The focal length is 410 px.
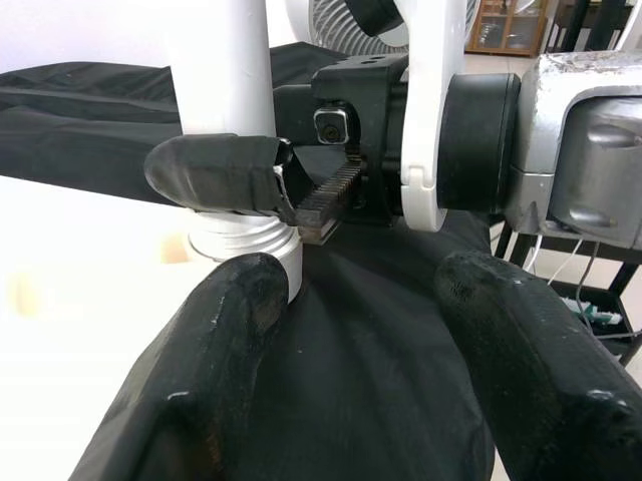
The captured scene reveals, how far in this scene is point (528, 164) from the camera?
0.11 metres

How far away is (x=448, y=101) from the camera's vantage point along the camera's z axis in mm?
115

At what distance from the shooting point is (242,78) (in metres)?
0.13

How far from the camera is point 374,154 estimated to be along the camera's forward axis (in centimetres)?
12.2

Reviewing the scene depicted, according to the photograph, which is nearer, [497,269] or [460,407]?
[497,269]

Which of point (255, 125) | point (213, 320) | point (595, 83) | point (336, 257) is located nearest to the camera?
point (213, 320)

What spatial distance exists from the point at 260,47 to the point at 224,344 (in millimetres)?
98

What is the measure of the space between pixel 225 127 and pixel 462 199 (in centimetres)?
7.7

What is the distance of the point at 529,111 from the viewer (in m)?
0.10

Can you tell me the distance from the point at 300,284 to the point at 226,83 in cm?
9.7

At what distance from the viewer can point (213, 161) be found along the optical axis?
0.12m

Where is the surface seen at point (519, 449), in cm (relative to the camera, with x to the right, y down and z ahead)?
(3.1, 3.4, 6.5)

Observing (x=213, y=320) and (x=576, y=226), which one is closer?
(x=213, y=320)

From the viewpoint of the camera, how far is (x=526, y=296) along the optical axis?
0.225 ft

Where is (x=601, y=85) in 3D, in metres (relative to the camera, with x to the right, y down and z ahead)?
(0.066, -0.036, 0.097)

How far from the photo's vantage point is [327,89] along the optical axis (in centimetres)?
12.7

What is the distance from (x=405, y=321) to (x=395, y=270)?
0.03 meters

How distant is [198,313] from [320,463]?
88mm

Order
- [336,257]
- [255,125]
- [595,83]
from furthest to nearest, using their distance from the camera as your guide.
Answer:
[336,257] > [255,125] > [595,83]

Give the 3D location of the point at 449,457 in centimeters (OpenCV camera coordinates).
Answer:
(4.1, 7.1, 13.2)

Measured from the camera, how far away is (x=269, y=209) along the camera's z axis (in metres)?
0.12

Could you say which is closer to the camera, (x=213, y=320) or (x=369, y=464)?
(x=213, y=320)

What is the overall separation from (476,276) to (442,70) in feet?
0.19
